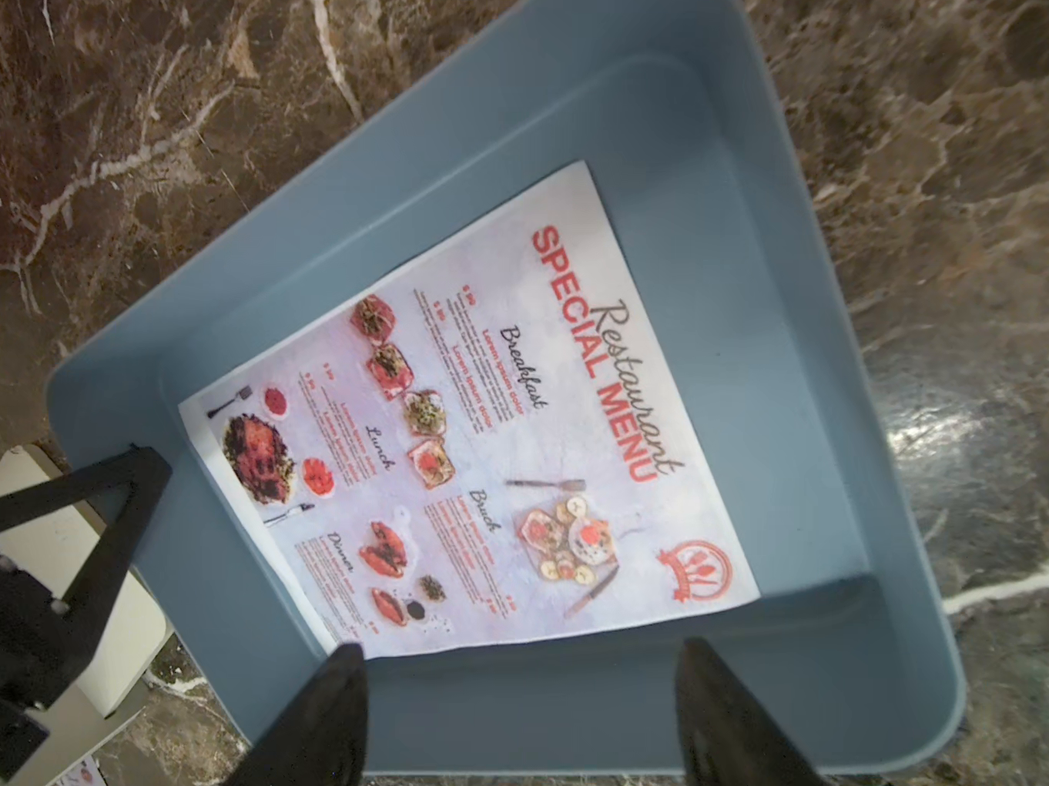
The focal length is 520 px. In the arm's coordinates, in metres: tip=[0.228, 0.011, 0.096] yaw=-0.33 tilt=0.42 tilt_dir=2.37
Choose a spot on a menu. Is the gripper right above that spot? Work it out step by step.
Menu: pixel (472, 428)
Where the gripper would land: (620, 466)
Gap right in the picture ≈ -0.053 m
Gap up in the picture ≈ 0.005 m
Picture right, in the arm's axes = (cos(yaw), sin(yaw)) = (cos(-0.33), sin(-0.33)) = (0.946, -0.324)
Picture up, in the arm's axes = (-sin(yaw), cos(yaw)) = (0.324, 0.946)
Move = gap right * picture right + gap up * picture up = -0.053 * (0.946, -0.324) + 0.005 * (0.324, 0.946) = (-0.049, 0.022) m
Goal = tip + move = (0.228, 0.011) + (-0.049, 0.022) = (0.179, 0.033) m
Distance to move = sqrt((-0.049)^2 + 0.022^2) = 0.054 m
Lined up (within 0.02 m)? 0.054 >= 0.02, so no
